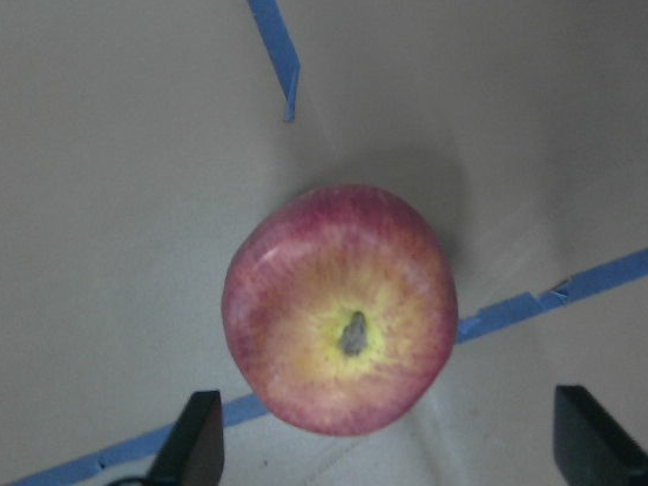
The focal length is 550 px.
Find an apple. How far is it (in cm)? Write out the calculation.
Location: (339, 315)
Opposite edges: (279, 209), (406, 411)
Size in pixels = √((406 − 279)² + (411 − 209)²) = 239 px
True size ≈ 6.7 cm
Distance = focal length × true size ÷ size in pixels = 550 × 6.7 ÷ 239 = 15.4 cm
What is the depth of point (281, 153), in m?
0.210
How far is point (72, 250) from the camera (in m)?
0.222
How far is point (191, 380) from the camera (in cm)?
22.3
